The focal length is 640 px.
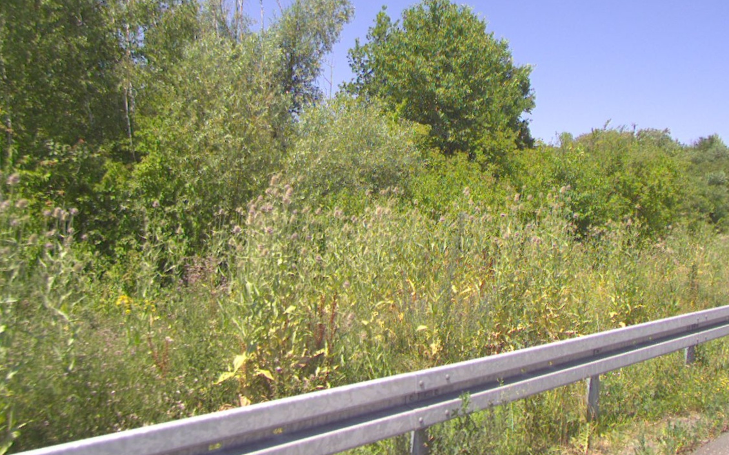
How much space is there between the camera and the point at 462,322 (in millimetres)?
6878

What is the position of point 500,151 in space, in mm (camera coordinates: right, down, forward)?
(4388, -2384, 20877)

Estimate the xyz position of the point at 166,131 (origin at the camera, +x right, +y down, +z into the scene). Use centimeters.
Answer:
(-333, -157, 1069)

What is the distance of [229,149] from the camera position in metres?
11.7

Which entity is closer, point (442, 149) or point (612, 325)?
point (612, 325)

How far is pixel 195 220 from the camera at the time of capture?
36.6 feet

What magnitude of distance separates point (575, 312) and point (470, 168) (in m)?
12.4

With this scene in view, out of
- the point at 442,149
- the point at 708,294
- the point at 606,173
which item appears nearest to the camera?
the point at 708,294

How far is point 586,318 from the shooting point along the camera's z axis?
28.7ft

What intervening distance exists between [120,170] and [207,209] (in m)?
1.54

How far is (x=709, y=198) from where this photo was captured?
130 ft

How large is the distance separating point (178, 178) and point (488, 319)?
597 cm

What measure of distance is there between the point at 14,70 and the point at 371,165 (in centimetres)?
796

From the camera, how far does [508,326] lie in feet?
23.9

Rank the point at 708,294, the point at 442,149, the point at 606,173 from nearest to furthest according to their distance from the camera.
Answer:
the point at 708,294
the point at 442,149
the point at 606,173

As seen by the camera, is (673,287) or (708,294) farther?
(708,294)

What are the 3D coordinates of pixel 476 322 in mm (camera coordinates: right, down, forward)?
(1241, 1016, 7151)

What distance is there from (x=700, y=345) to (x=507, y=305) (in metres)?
2.74

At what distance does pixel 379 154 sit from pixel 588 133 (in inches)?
431

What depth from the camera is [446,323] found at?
706 centimetres

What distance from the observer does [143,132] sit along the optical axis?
1107cm

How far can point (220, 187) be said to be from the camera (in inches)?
413

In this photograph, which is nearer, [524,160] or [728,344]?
[728,344]
